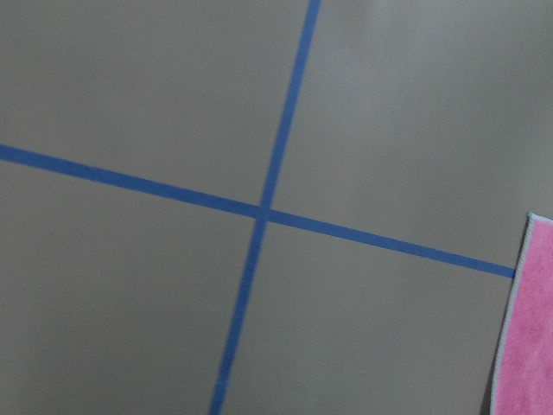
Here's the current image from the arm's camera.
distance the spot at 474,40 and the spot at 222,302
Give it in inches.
Best guess: 13.8in.
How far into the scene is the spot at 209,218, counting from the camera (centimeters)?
It's roughly 31.5cm from the lens.
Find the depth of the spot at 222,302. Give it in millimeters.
319mm.
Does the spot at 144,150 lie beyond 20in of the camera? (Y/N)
N
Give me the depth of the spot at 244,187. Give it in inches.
It's about 12.7in away.
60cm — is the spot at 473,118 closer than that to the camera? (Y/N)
Y
